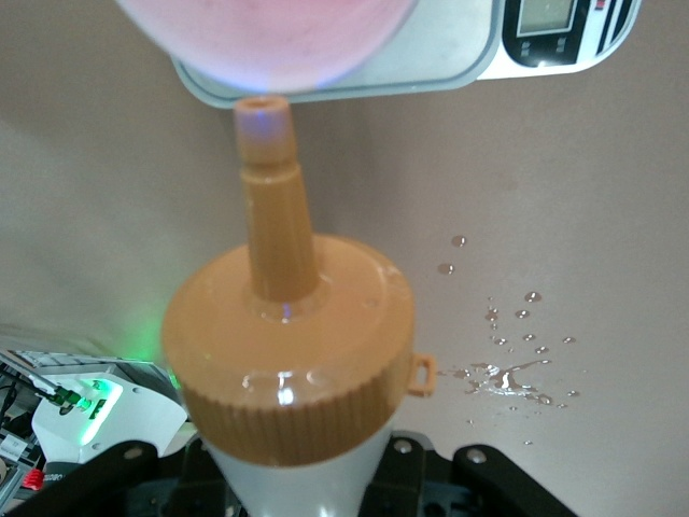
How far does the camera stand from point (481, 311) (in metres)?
0.354

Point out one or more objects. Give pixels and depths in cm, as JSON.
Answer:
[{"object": "nozzle", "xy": [271, 194], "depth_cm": 8.0}]

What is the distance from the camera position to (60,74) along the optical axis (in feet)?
0.822

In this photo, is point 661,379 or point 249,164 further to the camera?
point 661,379

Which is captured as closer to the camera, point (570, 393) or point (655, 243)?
point (655, 243)

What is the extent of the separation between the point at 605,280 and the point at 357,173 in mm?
200

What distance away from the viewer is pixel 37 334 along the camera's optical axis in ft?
1.710

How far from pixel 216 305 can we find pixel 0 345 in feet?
2.133

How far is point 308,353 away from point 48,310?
507 millimetres

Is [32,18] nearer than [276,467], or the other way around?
[276,467]

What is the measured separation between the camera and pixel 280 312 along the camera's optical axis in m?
0.096

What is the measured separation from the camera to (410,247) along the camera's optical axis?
1.022 ft

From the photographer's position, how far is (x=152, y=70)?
23.9 cm

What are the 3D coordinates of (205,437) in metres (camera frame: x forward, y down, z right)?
(0.094, 0.040, -0.032)

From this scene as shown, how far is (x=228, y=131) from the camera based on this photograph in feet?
0.862

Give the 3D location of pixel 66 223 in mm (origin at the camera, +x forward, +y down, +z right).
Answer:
(353, -31, -240)

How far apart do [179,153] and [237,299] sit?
21.7cm

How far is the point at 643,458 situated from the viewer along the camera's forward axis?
1.685ft
